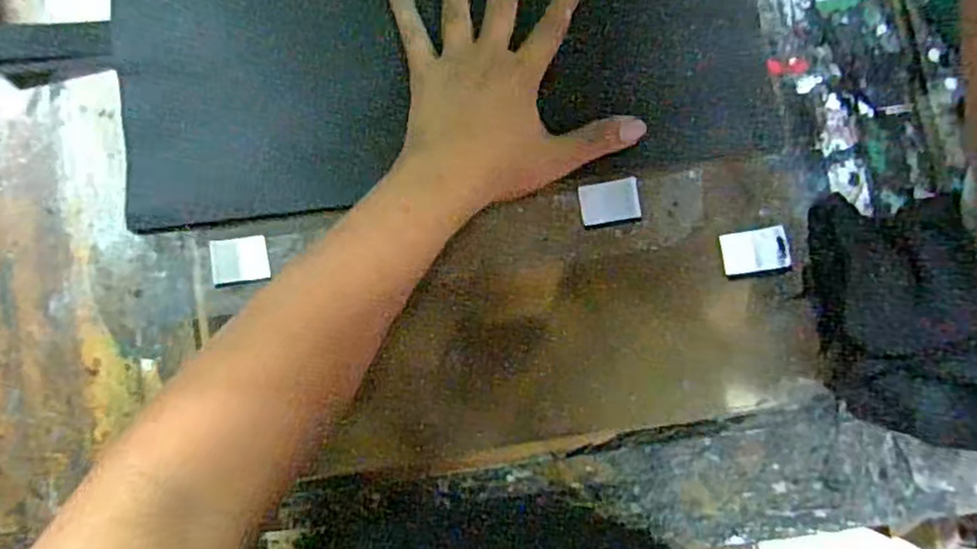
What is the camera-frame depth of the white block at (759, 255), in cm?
44.0
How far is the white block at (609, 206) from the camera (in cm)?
44.5
